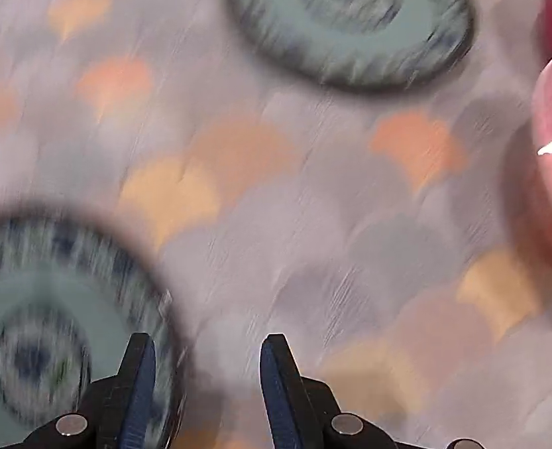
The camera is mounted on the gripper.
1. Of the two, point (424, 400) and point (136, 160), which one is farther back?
Point (136, 160) is the more distant one.
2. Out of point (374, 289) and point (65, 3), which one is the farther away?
point (65, 3)
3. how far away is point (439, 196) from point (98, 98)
Roughly 21.2 centimeters in a straight line.
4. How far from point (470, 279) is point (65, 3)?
Approximately 34.1 centimeters.
